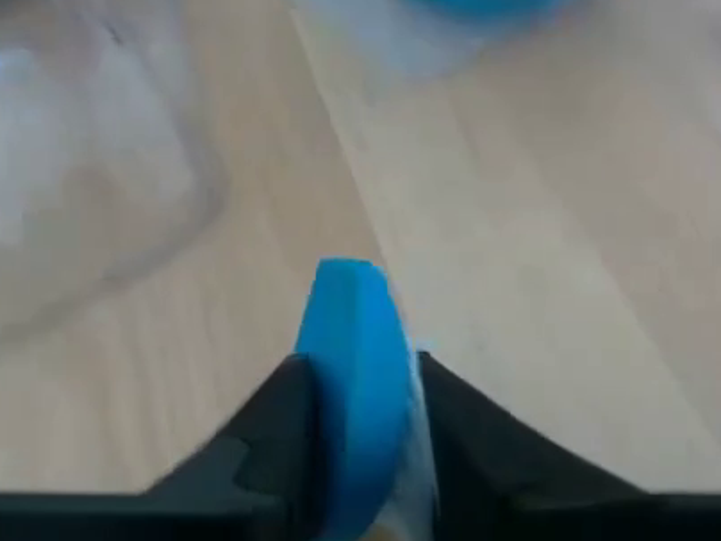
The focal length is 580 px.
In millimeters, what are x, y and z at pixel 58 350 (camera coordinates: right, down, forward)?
(-81, 21, 144)

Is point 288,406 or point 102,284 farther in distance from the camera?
point 102,284

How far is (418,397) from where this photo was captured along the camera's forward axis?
87 mm

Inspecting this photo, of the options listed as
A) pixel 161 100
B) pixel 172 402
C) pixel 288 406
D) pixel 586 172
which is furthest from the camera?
pixel 161 100

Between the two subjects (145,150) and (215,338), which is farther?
(145,150)

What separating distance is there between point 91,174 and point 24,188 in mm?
23

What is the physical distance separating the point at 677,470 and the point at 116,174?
16.8cm

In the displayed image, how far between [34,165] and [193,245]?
0.072m

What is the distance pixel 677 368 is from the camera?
0.134 meters

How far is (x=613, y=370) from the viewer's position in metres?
0.135

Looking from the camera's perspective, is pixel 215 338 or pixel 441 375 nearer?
pixel 441 375

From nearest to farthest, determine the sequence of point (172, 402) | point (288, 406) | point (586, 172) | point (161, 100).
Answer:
point (288, 406) < point (172, 402) < point (586, 172) < point (161, 100)

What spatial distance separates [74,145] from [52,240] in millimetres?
40

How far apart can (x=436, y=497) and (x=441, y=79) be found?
14.4cm

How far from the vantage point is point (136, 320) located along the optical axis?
148 mm

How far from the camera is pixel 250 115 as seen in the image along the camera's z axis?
187 mm

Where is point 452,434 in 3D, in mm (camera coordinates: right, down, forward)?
(11, 21, 73)

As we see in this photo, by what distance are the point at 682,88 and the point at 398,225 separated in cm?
9.5

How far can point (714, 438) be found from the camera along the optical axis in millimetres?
126

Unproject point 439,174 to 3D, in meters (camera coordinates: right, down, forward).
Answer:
(0.022, -0.027, 0.168)

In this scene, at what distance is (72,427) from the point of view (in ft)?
0.433

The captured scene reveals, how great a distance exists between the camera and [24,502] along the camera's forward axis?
0.032 m

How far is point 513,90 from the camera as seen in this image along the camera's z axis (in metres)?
0.184
